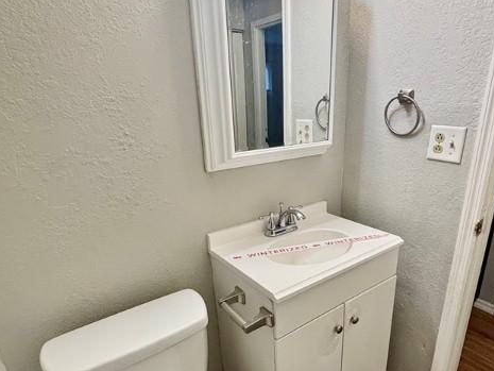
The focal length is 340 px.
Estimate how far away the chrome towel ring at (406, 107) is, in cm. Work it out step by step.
Opposite edges: (404, 89), (404, 139)
Real size ~ 18.0 cm
Apparent size = 139 - 89 = 50 px
Distance from the camera = focal length * real size / apparent size = 340 * 18.0 / 50 = 122.4 cm
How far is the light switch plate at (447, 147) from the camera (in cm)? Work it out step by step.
Opposite edges: (451, 126), (445, 162)
Real size ~ 12.7 cm
Apparent size = sqrt((451 - 445)**2 + (162 - 126)**2) = 36 px
Distance from the camera = focal length * real size / apparent size = 340 * 12.7 / 36 = 119.9 cm
